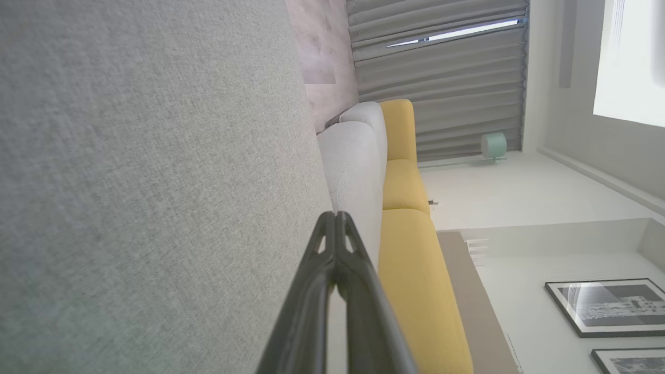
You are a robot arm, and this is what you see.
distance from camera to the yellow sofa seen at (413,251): 4.1 ft
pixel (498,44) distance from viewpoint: 9.8 ft
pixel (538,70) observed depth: 9.5 ft
